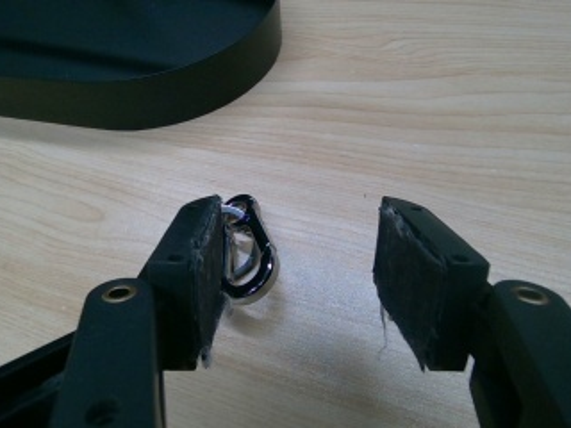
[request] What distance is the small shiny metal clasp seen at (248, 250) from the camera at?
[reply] Roughly 14.8 cm
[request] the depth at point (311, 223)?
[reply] Roughly 15.5 cm
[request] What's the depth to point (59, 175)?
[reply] Roughly 17.9 cm
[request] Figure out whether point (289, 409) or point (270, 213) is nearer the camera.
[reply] Point (289, 409)
